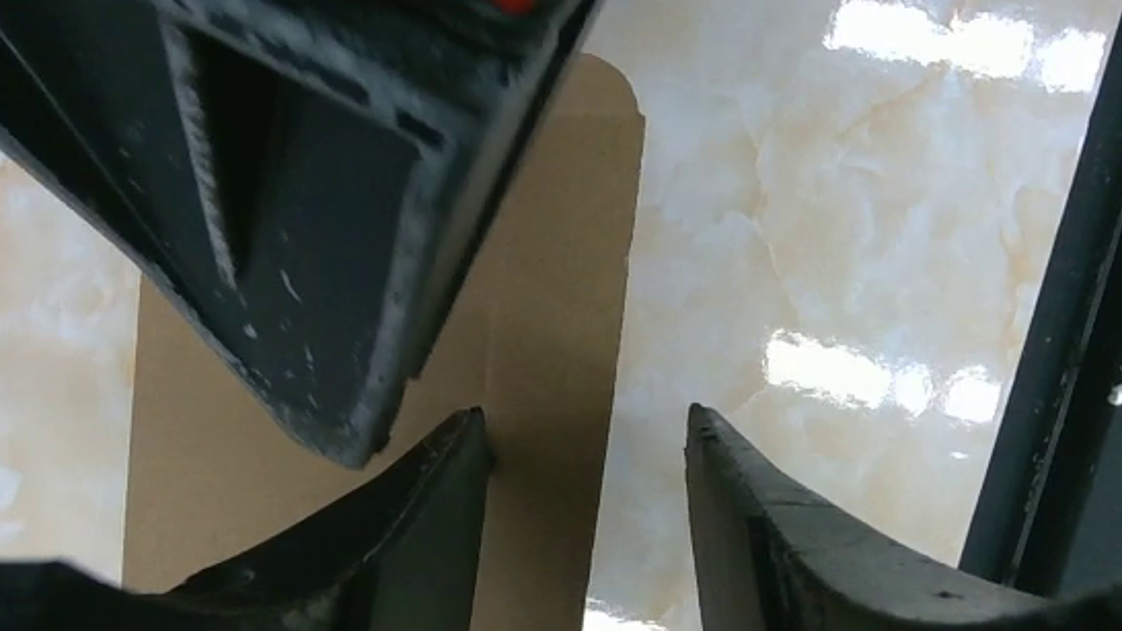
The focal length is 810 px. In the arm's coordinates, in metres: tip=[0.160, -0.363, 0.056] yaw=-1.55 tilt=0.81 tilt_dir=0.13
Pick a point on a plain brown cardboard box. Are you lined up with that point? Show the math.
Plain brown cardboard box: pixel (529, 344)
Where the gripper would land if it went straight down: (585, 425)
Error right in the image ~ -0.011 m
Error up in the image ~ 0.015 m
Image right, in the arm's axes = (cos(yaw), sin(yaw)) = (cos(-1.55), sin(-1.55)) = (0.021, -1.000)
Image up, in the arm's axes = (-sin(yaw), cos(yaw)) = (1.000, 0.021)
Move = error right * image right + error up * image up = -0.011 * (0.021, -1.000) + 0.015 * (1.000, 0.021) = (0.015, 0.011) m
Goal = tip + move = (0.160, -0.363) + (0.015, 0.011) = (0.175, -0.352) m
Distance to move = sqrt(0.015**2 + 0.011**2) = 0.019 m
Lined up (within 0.02 m)? 0.019 < 0.02, so yes
